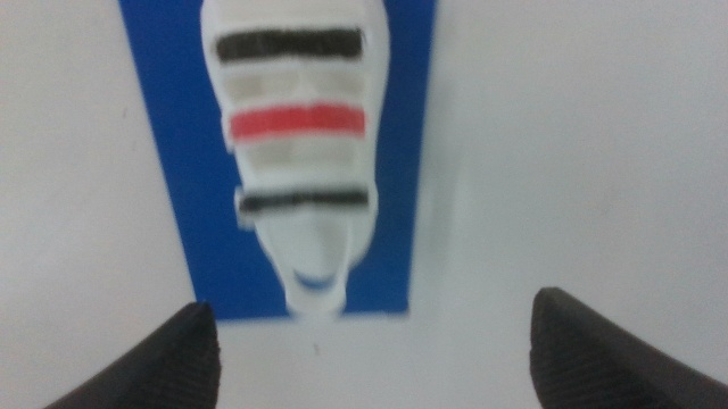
left-right and up-down from the gripper's centerline to the shoe near column 298, row 148 - left by 26 mm; up by 26 mm
depth reading for the shoe near column 298, row 148 - 166 mm
